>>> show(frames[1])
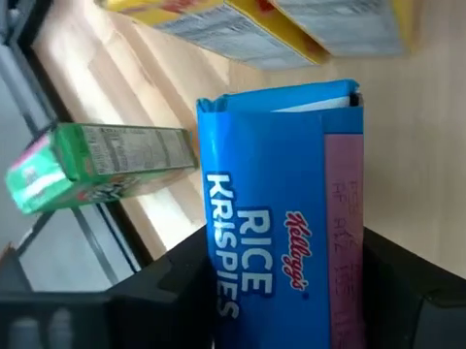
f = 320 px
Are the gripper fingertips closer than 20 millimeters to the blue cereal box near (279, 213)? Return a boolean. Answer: False
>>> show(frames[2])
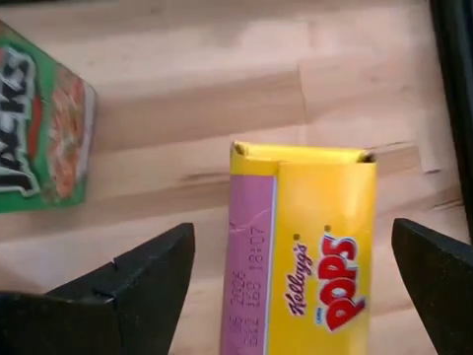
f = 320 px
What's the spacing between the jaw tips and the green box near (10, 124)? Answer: 123 millimeters.
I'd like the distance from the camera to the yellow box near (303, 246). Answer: 81 millimeters.
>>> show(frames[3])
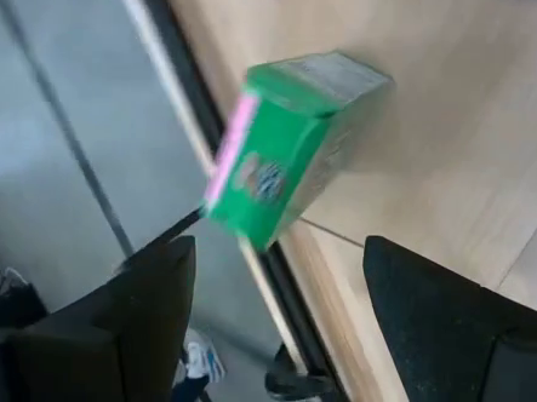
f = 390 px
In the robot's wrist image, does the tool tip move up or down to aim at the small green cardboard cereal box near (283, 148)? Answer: Up.
